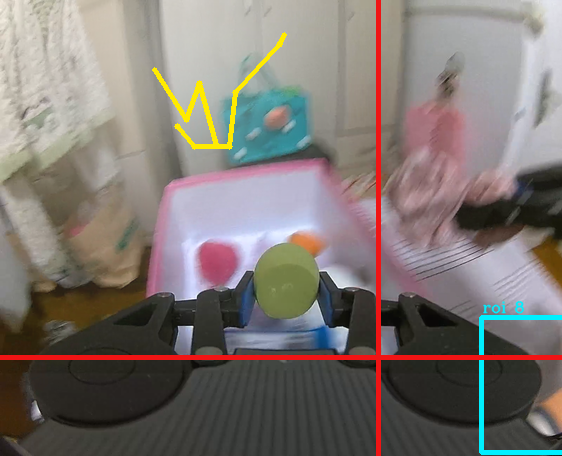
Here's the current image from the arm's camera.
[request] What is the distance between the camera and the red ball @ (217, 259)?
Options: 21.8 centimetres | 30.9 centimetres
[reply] 30.9 centimetres
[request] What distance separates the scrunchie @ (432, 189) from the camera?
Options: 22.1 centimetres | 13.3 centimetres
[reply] 13.3 centimetres
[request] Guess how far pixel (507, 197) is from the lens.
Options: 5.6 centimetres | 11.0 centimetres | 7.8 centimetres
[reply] 11.0 centimetres
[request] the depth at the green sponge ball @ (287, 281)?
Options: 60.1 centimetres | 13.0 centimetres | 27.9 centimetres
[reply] 13.0 centimetres
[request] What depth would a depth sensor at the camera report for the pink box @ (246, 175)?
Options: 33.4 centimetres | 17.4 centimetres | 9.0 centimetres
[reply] 33.4 centimetres
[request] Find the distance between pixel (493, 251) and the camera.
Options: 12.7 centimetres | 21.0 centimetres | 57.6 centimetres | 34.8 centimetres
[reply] 34.8 centimetres
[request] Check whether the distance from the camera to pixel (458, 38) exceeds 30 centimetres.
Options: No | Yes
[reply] Yes
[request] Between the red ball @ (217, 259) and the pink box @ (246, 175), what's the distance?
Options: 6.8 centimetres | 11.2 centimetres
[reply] 11.2 centimetres
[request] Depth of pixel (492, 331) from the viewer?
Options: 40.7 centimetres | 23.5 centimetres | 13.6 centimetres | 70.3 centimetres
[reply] 23.5 centimetres
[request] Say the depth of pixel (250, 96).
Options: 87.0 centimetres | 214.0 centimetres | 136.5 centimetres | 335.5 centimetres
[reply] 87.0 centimetres
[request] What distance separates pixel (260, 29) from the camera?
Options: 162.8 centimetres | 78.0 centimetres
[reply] 78.0 centimetres
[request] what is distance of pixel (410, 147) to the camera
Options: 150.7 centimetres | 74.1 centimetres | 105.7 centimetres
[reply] 105.7 centimetres
